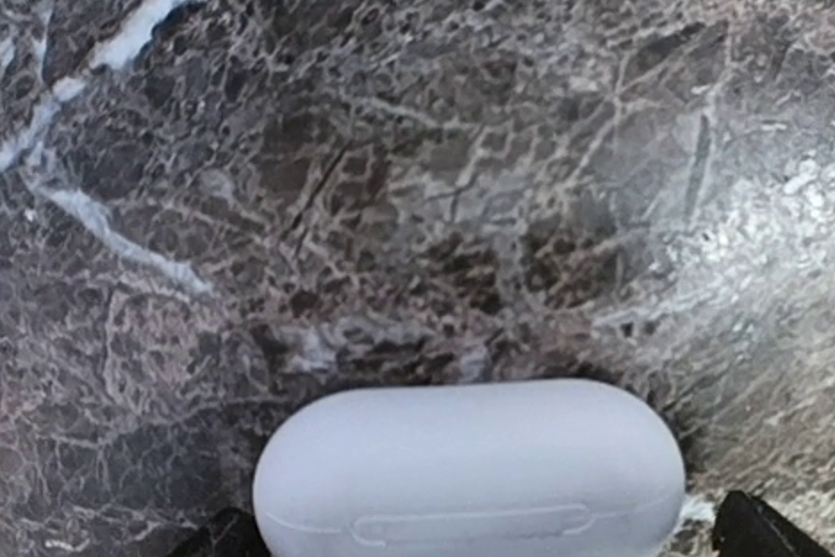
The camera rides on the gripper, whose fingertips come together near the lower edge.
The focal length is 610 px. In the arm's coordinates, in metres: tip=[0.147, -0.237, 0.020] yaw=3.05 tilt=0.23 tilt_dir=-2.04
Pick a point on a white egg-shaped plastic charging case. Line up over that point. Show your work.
White egg-shaped plastic charging case: pixel (496, 493)
Going straight down, the gripper lands at: (494, 543)
Error right in the picture ≈ -0.001 m
Error up in the picture ≈ 0.020 m
Picture right, in the arm's axes = (cos(yaw), sin(yaw)) = (cos(3.05), sin(3.05)) = (-0.996, 0.091)
Picture up, in the arm's axes = (-sin(yaw), cos(yaw)) = (-0.091, -0.996)
Move = error right × picture right + error up × picture up = -0.001 × (-0.996, 0.091) + 0.020 × (-0.091, -0.996) = (-0.001, -0.020) m
Target = tip + move = (0.147, -0.237) + (-0.001, -0.020) = (0.146, -0.257) m
Distance to move = √((-0.001)² + (-0.020)²) = 0.02002 m
Lined up before moving (within 0.02 m)? 0.02002 ≥ 0.02, so no
